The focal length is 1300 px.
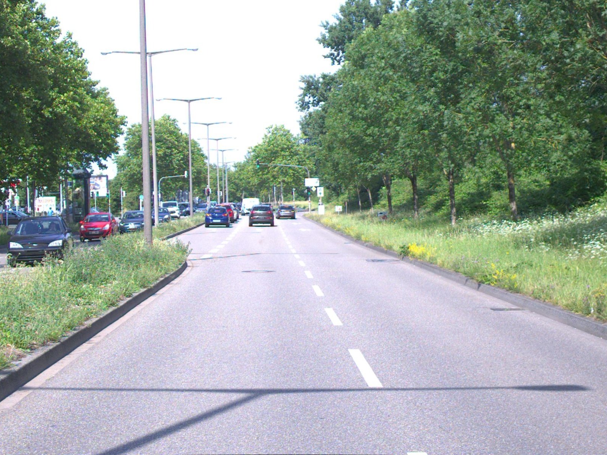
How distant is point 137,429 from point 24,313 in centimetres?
598

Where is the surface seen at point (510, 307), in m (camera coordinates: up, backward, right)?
(-1.27, -20.71, 3.29)

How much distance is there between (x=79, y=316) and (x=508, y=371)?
485 centimetres

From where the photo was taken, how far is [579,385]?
11496 mm

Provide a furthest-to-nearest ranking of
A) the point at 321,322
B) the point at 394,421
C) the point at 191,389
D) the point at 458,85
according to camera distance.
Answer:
1. the point at 458,85
2. the point at 321,322
3. the point at 191,389
4. the point at 394,421

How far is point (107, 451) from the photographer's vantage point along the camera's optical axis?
8185 mm

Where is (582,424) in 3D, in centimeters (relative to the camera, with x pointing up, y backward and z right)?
(-141, -942, 201)

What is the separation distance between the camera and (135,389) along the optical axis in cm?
1107

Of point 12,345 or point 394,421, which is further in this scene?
point 12,345

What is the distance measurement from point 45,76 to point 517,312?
129 ft

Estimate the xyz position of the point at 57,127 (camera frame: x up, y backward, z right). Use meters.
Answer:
(5.35, -69.86, -13.26)

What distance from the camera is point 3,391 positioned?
32.9ft

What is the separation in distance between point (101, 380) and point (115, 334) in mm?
4242

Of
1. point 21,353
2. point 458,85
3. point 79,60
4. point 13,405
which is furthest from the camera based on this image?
point 79,60

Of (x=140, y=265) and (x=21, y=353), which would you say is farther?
(x=140, y=265)

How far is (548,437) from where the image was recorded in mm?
8789

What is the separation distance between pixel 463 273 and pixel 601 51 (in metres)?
5.68

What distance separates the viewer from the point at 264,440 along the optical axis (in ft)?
28.4

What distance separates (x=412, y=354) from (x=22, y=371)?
14.8ft

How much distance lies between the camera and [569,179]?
5065 cm

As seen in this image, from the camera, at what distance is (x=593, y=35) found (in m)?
27.0

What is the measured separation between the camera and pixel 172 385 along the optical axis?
11359mm

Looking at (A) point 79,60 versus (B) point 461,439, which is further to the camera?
(A) point 79,60
